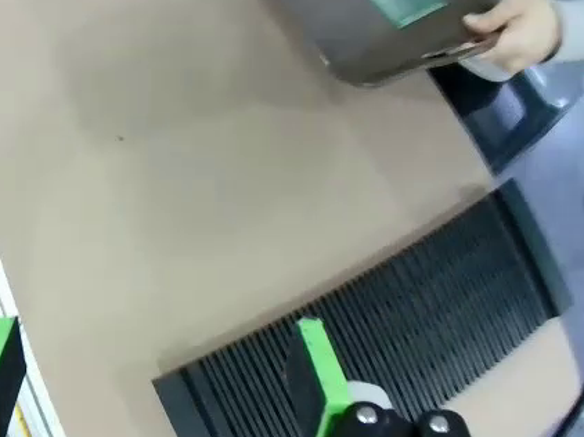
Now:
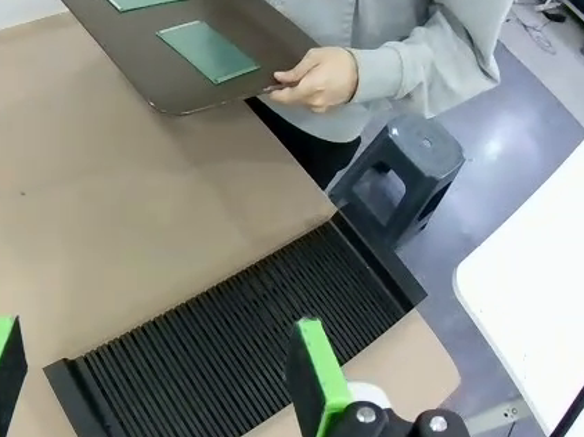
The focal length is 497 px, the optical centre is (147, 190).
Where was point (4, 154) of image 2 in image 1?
[95, 83]
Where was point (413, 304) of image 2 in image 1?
[557, 311]
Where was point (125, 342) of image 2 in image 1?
[248, 344]
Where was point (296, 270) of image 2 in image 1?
[445, 257]
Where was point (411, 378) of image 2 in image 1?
[536, 388]
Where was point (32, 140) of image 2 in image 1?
[130, 64]
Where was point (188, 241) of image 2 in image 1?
[325, 209]
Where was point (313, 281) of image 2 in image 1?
[461, 272]
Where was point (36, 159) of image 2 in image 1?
[136, 91]
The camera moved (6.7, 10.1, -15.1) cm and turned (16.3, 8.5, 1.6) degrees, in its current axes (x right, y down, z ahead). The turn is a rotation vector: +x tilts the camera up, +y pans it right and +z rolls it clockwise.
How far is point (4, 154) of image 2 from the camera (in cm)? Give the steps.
In image 1: (95, 83)
Lens distortion: small
Without the rotation = (95, 83) rotated by (-16.3, -8.5, -1.6) degrees = (19, 228)
Disparity in y = 228 - 154 = 74 px
Pixels from centre = 228 - 190 = 38 px
Depth = (focal length · move down - pixels from centre · move ahead) / disparity = (497 · 10.1 - 38 · (-15.1)) / 74 = (5019.7 - (-573.8)) / 74 = 5593.5 / 74 = 75.6 cm
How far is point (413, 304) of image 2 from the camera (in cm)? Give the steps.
In image 1: (557, 311)
Lens distortion: too large to triangulate
Estimated depth ≈ 59.3 cm
